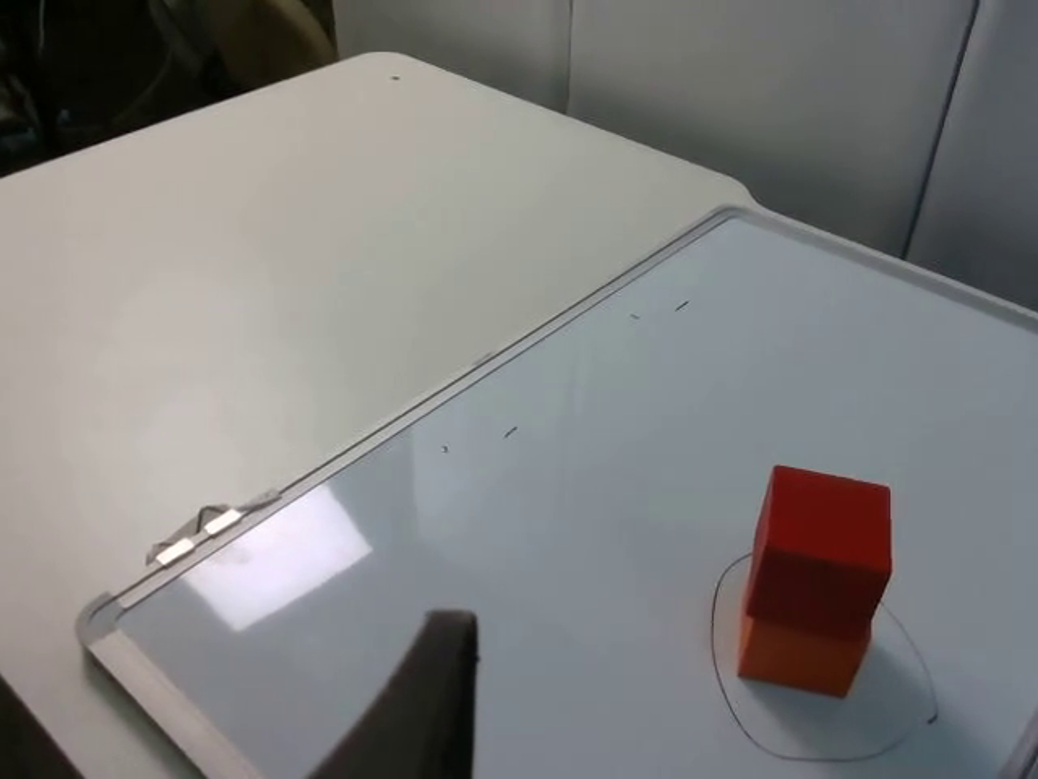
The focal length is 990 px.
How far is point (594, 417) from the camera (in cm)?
61.8
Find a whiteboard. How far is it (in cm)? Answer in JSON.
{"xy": [571, 495], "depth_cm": 56.4}
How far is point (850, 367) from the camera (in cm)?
65.9
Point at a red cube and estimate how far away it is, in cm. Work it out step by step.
Location: (823, 567)
Edges: (807, 629), (839, 477)
Size in the image = √((839 − 807)² + (629 − 477)²) = 155 px
Actual size ≈ 6.8 cm
Distance = focal length × actual size / size in the image = 990 × 6.8 / 155 = 43.4 cm
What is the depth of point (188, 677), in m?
0.474
